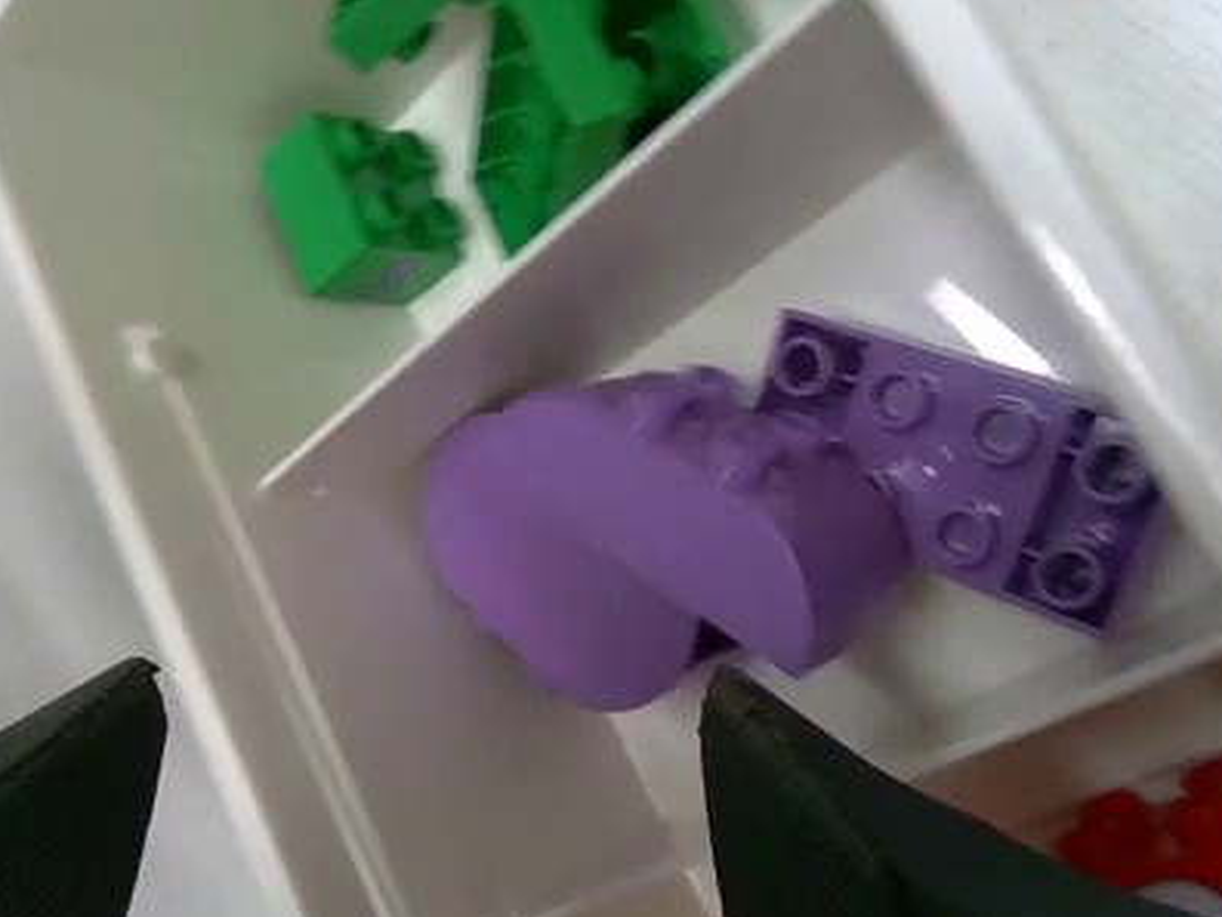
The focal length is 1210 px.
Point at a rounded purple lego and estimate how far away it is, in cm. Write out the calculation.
Location: (634, 541)
Opposite edges: (633, 377), (694, 671)
Apparent span = √((694 - 633)² + (671 - 377)²) = 300 px
Actual span ≈ 5.0 cm
Depth = focal length × actual span / apparent span = 1210 × 5.0 / 300 = 20.2 cm
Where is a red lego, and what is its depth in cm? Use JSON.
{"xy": [1220, 835], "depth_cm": 16.2}
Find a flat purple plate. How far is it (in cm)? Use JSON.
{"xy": [1004, 464], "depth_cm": 17.5}
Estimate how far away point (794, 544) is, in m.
0.173
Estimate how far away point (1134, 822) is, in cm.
17.7
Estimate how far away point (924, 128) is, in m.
0.192
